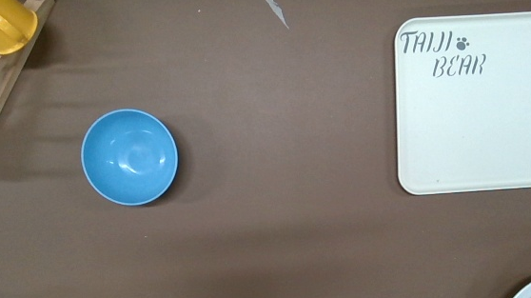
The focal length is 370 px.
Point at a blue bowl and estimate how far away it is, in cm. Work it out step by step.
Position in the image: (129, 150)
Edges: (81, 157), (177, 157)
Span in pixels = 177 - 81 = 96 px
Real span ≈ 13.3 cm
Distance from the camera = focal length * real span / span in pixels = 370 * 13.3 / 96 = 51.3 cm
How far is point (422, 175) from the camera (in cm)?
57.6
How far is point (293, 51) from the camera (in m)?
0.55
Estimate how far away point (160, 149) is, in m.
0.55
